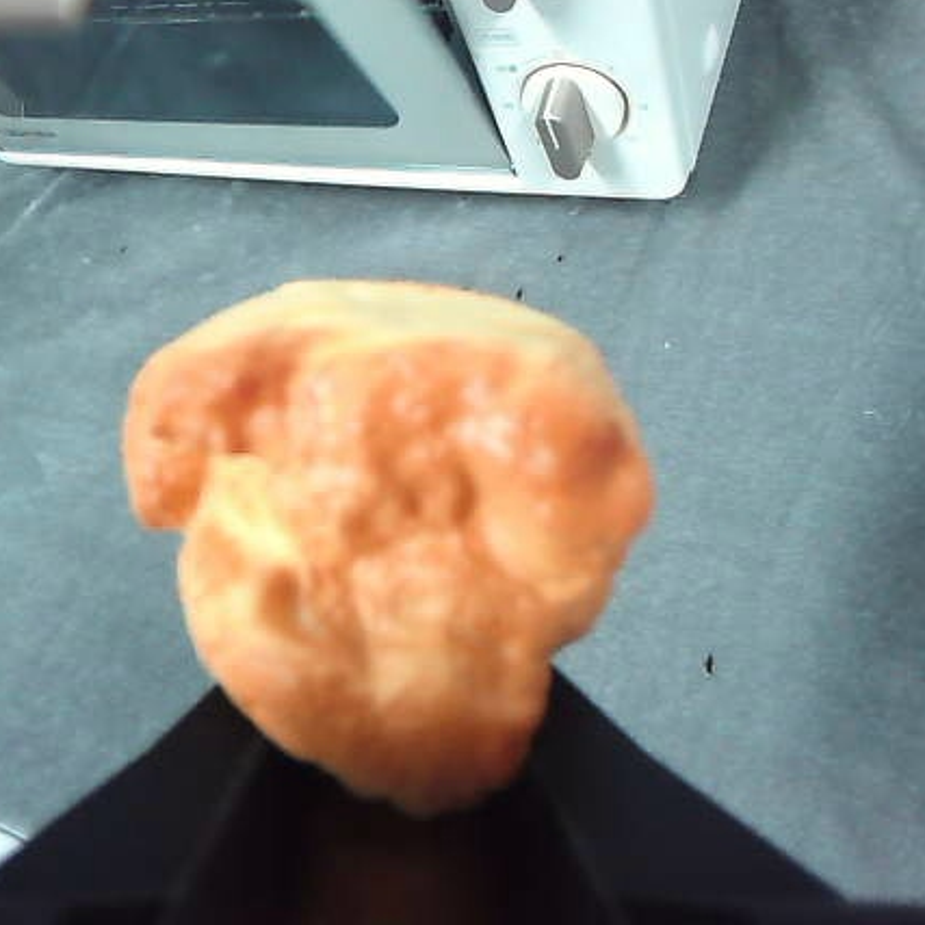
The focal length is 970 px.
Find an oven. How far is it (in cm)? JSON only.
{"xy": [631, 18], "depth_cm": 29.1}
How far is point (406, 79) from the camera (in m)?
0.356
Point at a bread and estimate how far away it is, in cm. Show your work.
Location: (384, 523)
Edge pixels: (135, 384), (590, 627)
Size in the image = sqrt((590 - 135)^2 + (627 - 384)^2) = 516 px
Physical size: about 4.5 cm
Depth = focal length * physical size / size in the image = 970 * 4.5 / 516 = 8.5 cm
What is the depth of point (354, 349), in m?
0.084
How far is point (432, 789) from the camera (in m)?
0.080
